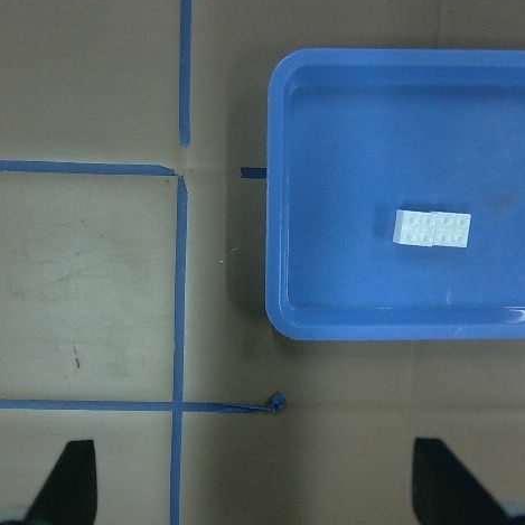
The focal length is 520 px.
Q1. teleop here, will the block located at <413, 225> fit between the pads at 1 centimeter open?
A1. no

